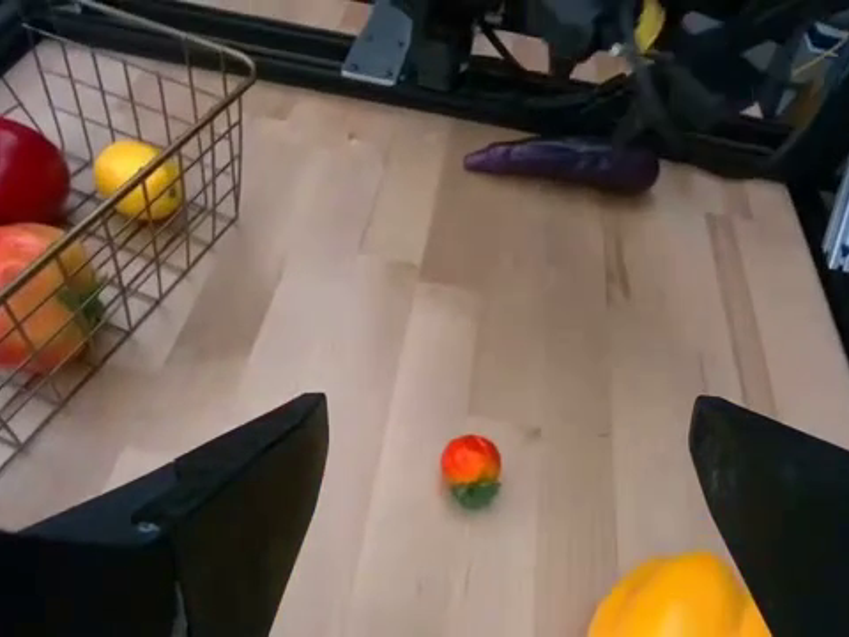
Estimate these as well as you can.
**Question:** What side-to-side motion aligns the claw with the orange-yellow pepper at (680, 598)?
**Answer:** It's 8.9 cm right.

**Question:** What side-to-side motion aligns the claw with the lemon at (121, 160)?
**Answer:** It's 22.8 cm left.

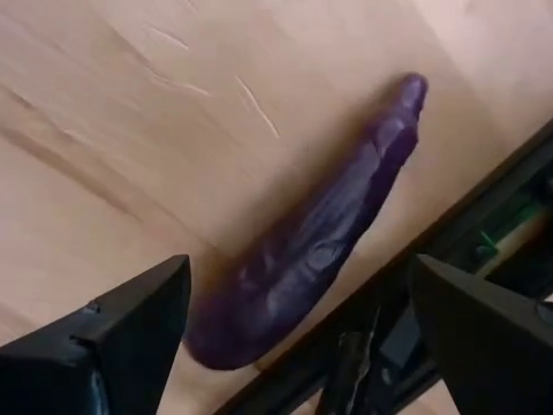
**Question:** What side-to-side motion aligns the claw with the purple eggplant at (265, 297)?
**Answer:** It's 1.3 cm left.

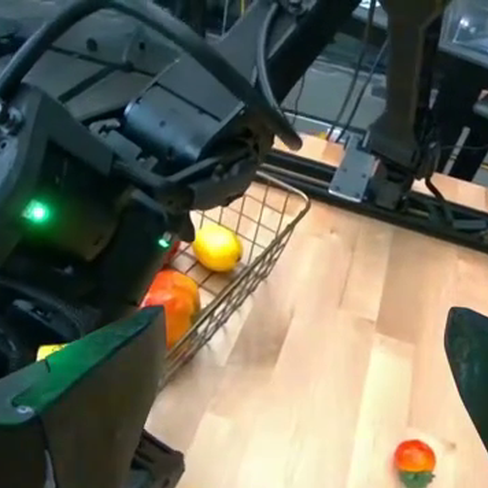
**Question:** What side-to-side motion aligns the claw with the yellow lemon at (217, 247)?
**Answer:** It's 6.7 cm left.

